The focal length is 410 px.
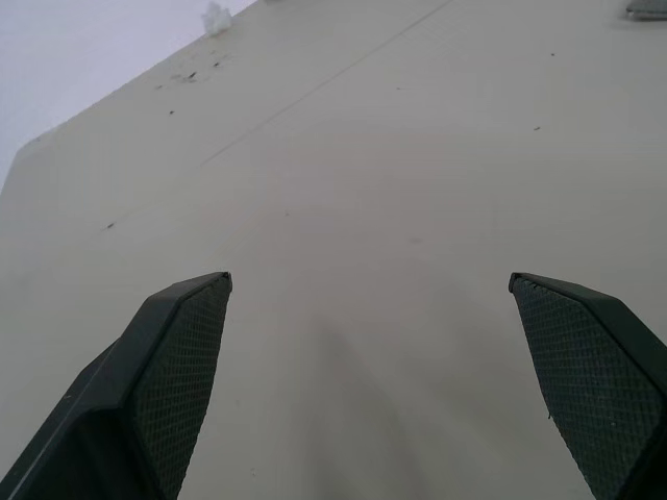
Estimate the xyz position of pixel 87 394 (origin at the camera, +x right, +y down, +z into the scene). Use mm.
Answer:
(-34, 20, 56)

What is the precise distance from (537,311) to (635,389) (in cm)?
3.1

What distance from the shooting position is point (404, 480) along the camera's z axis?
9.8 centimetres

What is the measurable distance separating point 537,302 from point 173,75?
1.793 ft

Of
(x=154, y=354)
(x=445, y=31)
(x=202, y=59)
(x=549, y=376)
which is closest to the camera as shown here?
(x=154, y=354)

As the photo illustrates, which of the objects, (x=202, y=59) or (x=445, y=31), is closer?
(x=445, y=31)

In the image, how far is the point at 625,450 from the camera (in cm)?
6.3

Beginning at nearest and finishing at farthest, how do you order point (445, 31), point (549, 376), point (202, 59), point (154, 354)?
point (154, 354)
point (549, 376)
point (445, 31)
point (202, 59)

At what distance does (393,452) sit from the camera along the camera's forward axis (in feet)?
0.347

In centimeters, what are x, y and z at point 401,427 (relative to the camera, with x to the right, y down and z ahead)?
(1.9, 4.7, 11.0)

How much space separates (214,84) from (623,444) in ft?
1.478

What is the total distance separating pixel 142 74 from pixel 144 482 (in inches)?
25.12

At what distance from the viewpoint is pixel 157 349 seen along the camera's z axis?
0.063 meters

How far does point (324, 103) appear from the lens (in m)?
0.290

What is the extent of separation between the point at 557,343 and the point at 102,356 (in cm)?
8.2

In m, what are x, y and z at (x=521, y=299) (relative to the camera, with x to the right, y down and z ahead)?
(0.045, 0.012, 0.099)

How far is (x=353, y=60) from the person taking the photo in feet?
1.057

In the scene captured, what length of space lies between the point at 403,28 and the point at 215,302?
1.022 ft

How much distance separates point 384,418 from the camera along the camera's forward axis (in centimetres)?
11.4

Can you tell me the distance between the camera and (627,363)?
0.061 metres

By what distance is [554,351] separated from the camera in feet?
0.271

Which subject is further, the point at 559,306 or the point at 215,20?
the point at 215,20

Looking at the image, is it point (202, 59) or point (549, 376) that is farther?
point (202, 59)
